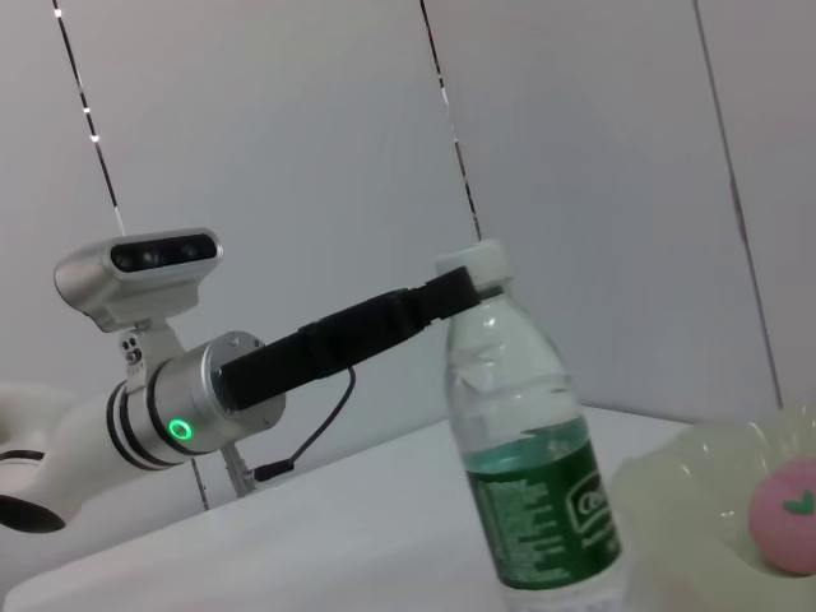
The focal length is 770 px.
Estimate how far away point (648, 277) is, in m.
0.720
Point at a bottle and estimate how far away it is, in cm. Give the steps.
Position in the image: (514, 408)
Edge pixels: (461, 454), (581, 416)
Span in pixels = √((581 - 461)² + (454 - 416)²) = 126 px
Actual span ≈ 5.7 cm
Depth = focal length × actual span / span in pixels = 770 × 5.7 / 126 = 34.8 cm
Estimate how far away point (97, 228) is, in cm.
81.1
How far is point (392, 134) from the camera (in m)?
0.924
